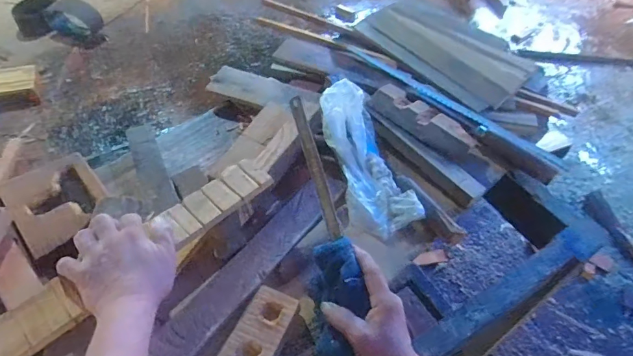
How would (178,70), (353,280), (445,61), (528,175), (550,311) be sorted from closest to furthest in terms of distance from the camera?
1. (353,280)
2. (528,175)
3. (445,61)
4. (550,311)
5. (178,70)

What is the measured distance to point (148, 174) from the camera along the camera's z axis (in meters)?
0.603

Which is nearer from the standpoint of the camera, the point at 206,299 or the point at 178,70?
the point at 206,299

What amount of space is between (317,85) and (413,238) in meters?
0.326

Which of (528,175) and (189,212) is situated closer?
(189,212)

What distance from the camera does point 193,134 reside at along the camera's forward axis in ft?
2.238

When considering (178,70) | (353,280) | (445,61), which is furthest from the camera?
(178,70)

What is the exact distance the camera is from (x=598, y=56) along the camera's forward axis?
2.347 m

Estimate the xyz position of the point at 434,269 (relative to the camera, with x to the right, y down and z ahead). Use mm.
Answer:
(383, 296, 1316)

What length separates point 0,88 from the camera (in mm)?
1732

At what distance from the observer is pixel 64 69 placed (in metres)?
1.989

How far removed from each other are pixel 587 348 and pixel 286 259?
1.126 meters

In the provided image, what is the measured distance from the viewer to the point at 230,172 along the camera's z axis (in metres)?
0.531

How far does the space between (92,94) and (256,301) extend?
5.631ft

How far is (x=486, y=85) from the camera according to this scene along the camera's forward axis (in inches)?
28.76

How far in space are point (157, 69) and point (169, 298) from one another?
5.661 ft

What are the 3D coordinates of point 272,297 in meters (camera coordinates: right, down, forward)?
(-0.049, 0.135, 0.464)

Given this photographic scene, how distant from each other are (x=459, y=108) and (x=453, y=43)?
0.202 metres

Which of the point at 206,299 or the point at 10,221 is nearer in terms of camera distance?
the point at 206,299

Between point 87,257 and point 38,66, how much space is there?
194.5 centimetres

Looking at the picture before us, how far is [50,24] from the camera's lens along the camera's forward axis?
6.873 feet

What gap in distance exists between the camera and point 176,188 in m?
0.587

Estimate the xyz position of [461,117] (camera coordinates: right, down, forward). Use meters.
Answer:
(0.245, -0.101, 0.688)
